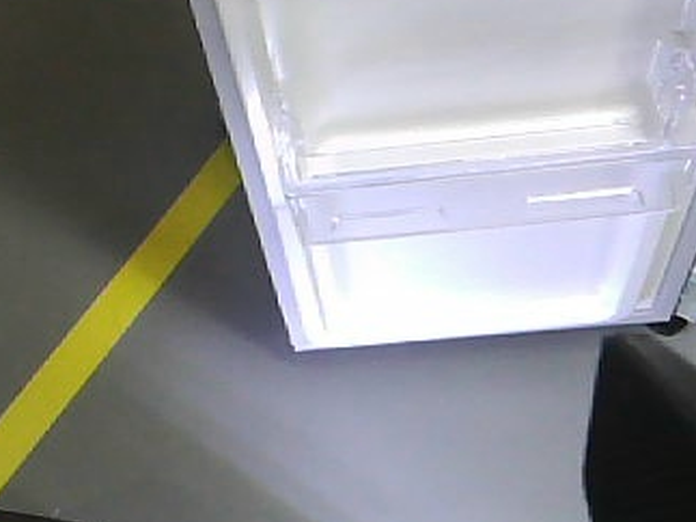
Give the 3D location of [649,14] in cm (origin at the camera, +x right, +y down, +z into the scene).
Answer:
(19.4, -15.8, 68.2)

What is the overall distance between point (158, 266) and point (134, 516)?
285 mm

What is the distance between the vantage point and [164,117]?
135.7cm

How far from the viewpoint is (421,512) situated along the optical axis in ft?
3.591

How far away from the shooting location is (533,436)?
1122 mm

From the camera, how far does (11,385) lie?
1.191 metres

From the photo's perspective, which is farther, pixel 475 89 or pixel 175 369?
pixel 175 369

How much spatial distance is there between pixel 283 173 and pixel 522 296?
0.334 m

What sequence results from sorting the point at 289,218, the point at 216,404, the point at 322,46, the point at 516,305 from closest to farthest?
the point at 322,46 < the point at 289,218 < the point at 516,305 < the point at 216,404

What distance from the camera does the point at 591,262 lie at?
949mm

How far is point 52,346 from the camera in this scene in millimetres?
1214

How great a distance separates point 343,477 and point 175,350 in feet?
0.781

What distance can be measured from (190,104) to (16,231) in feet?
0.897

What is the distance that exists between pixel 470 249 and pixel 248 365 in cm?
36.6

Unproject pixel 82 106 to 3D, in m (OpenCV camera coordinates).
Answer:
(-0.348, -0.202, 1.381)

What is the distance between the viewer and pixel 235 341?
120.1cm

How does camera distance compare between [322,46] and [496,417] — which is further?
[496,417]

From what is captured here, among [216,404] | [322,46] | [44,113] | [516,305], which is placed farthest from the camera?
[44,113]

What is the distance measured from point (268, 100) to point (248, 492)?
544 millimetres

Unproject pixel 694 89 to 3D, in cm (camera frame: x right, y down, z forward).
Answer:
(23.5, -11.6, 72.7)

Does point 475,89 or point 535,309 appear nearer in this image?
point 475,89

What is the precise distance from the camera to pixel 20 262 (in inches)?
50.16

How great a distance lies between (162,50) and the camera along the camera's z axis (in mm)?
1419
